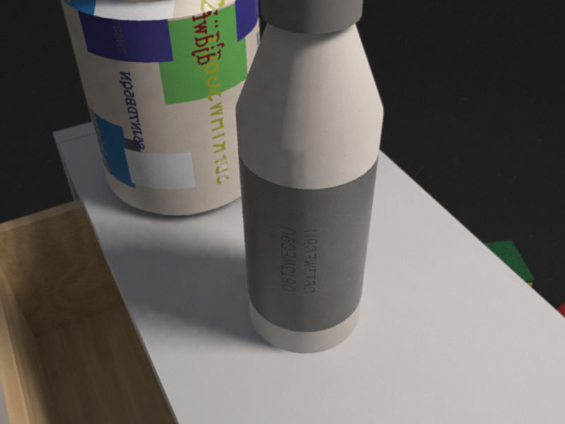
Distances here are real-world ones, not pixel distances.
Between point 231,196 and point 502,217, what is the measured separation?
0.542 metres

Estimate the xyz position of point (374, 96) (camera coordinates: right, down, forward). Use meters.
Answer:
(0.029, -0.037, 0.192)

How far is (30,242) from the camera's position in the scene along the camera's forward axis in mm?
384

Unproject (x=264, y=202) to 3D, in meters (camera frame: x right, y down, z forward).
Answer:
(-0.006, -0.003, 0.205)

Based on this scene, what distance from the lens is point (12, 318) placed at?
0.349 metres

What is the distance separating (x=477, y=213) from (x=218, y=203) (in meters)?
0.537

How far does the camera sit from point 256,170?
198 millimetres

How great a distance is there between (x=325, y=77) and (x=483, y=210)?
64.7 centimetres

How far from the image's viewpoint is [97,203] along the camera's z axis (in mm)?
328

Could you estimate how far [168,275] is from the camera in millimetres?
288

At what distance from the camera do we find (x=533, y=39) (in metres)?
1.125

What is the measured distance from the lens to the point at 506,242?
67.3cm

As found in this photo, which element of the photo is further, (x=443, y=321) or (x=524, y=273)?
(x=524, y=273)

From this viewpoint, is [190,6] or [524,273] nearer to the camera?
[190,6]

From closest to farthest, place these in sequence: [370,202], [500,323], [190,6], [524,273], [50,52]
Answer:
[370,202]
[190,6]
[500,323]
[524,273]
[50,52]

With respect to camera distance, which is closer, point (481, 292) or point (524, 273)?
point (481, 292)

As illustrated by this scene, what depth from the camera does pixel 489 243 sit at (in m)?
0.672

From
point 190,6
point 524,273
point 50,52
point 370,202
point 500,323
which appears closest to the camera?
point 370,202

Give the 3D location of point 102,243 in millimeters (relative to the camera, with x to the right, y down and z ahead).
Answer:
(-91, 16, 305)

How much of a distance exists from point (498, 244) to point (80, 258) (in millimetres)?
459

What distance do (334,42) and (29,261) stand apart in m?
0.294

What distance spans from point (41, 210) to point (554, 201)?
66.7cm

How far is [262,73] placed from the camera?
0.601 feet
